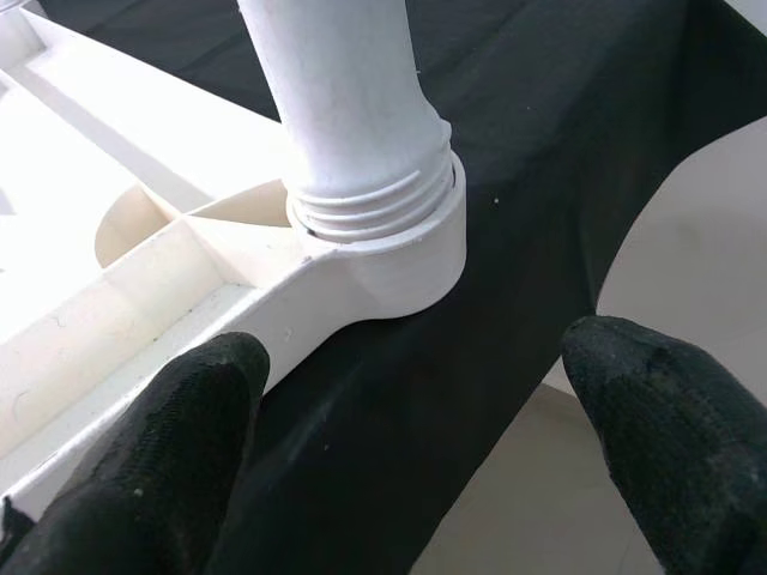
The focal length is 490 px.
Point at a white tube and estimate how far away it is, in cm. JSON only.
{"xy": [368, 174], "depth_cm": 14.0}
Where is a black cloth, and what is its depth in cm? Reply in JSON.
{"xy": [573, 101], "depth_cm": 24.6}
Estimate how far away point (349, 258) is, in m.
0.152
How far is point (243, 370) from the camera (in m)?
0.087
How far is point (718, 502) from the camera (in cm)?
6.1
